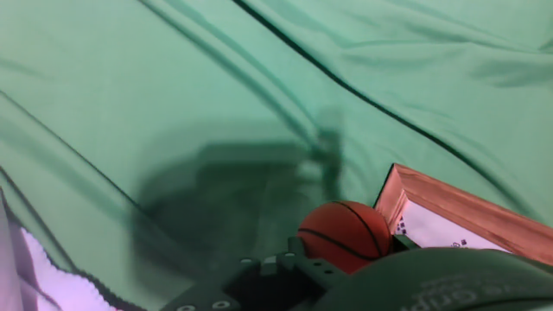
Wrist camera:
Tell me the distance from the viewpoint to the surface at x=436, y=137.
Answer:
approximately 41.7cm
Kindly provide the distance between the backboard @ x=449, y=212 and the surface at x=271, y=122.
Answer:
approximately 18.9cm
